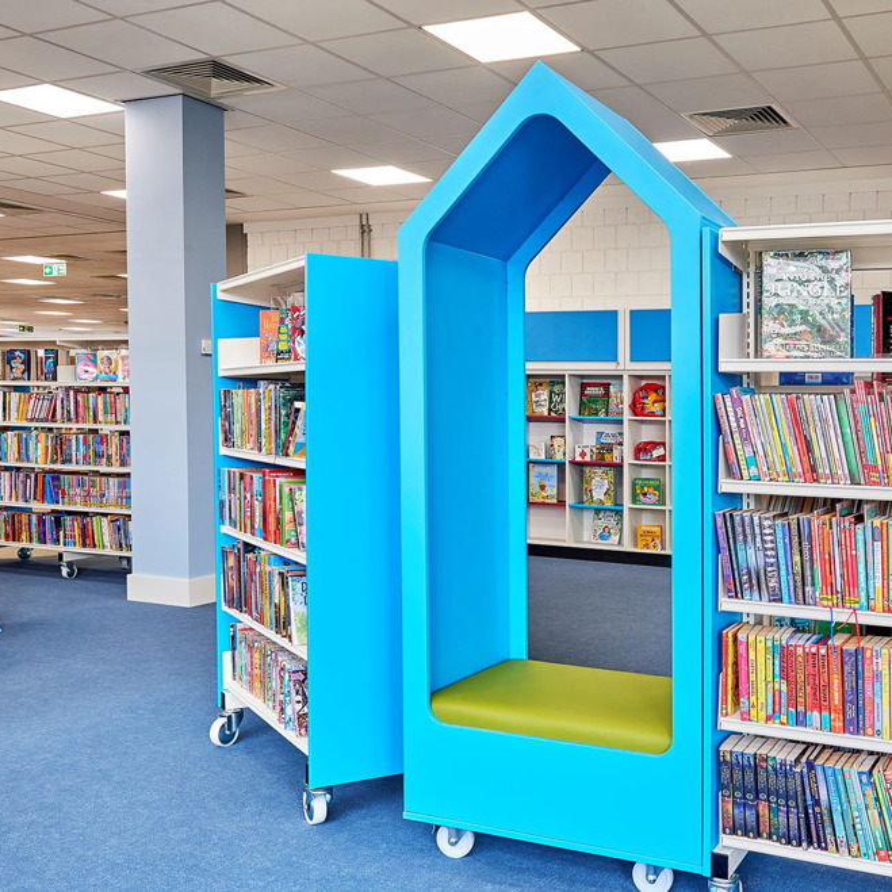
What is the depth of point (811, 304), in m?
2.758
